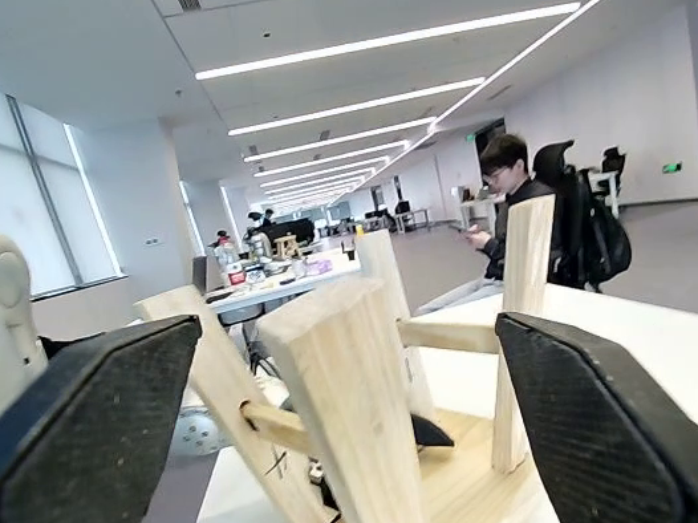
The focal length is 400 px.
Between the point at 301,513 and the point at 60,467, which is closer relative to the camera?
the point at 60,467

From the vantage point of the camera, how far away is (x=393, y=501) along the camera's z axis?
0.642 feet

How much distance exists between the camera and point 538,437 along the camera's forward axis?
3.21 inches

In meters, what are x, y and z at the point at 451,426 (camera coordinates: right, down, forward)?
(0.103, 0.165, 0.391)

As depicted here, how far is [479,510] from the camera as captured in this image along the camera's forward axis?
280mm

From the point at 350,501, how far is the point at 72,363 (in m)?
0.156

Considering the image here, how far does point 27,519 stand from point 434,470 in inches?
13.47

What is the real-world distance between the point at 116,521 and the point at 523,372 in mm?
83

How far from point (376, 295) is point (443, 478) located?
9.00 inches

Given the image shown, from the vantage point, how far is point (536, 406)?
82 millimetres

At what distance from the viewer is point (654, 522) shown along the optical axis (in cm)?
5.1

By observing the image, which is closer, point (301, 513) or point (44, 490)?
point (44, 490)

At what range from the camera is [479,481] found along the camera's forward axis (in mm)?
308

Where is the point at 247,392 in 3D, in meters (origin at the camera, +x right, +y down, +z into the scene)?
(-0.075, 0.097, 0.290)

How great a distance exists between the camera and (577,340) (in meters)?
0.070

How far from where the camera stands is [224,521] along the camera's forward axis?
1.218 ft

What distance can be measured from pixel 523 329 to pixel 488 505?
26.3cm

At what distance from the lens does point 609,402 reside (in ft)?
0.197

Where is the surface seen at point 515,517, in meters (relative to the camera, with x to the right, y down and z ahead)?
(0.118, 0.181, 0.272)
